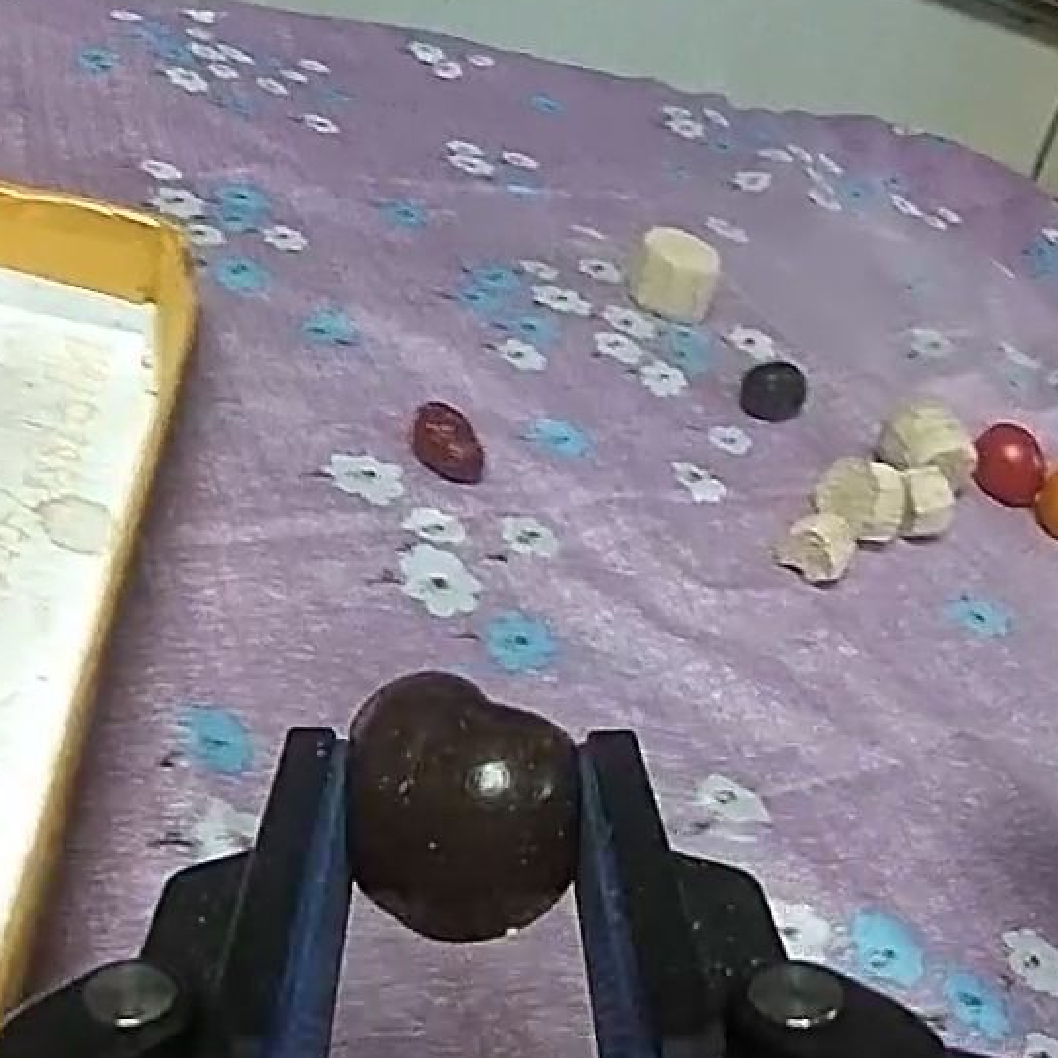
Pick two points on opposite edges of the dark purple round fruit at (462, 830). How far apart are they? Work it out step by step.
True size ~ 2.7 cm
Endpoints: (462, 679), (462, 943)
Size in the image = 943 - 679 = 264 px
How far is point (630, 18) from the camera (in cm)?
134.7
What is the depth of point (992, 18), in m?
1.35
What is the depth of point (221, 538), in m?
0.31
